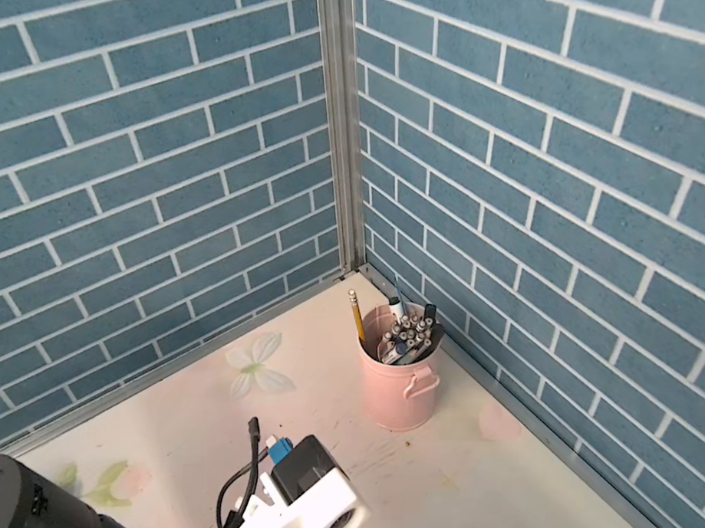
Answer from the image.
(1) Range to point [703, 288] in inches? Answer in a sentence.
Solution: Point [703, 288] lies at roughly 16.0 inches from the camera.
(2) How far does the camera sit from point [314, 368] in inches? Answer in a sentence.
Solution: Relative to the camera, point [314, 368] sits at a depth of 27.4 inches.
(3) Would point [611, 204] be farther from the viewpoint than point [610, 504]? True or false?
Solution: false
